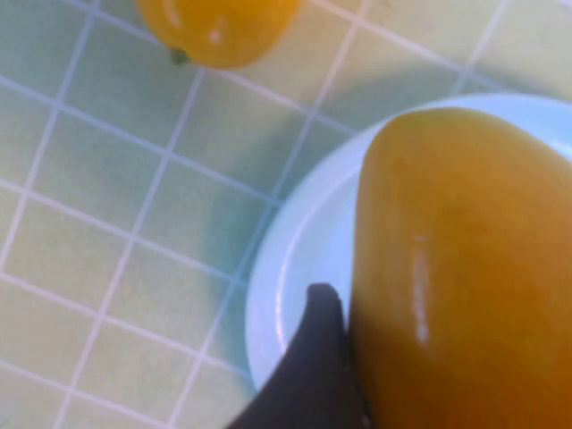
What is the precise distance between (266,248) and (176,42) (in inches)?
3.57

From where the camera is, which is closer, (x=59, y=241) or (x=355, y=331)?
(x=355, y=331)

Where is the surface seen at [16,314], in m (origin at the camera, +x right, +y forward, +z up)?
(-0.122, 0.249, -0.040)

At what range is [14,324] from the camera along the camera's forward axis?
25.0 centimetres

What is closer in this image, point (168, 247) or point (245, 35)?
point (245, 35)

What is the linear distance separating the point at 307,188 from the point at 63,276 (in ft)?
0.385

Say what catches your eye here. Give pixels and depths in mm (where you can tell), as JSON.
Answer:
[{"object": "banana", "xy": [465, 269]}, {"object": "blue plate", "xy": [295, 269], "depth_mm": 236}]

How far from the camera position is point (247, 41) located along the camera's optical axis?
185 millimetres

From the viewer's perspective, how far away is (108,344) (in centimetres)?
25.2

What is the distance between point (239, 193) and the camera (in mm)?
236

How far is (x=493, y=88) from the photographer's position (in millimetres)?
225

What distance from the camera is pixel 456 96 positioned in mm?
223

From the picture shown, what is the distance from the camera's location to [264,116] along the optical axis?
0.232 metres

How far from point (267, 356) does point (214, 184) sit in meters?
0.079

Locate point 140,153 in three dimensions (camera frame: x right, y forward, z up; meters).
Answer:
(-0.062, 0.235, 0.032)

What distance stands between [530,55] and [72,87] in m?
0.192

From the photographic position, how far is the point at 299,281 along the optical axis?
237 mm

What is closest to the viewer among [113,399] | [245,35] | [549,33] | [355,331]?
[355,331]
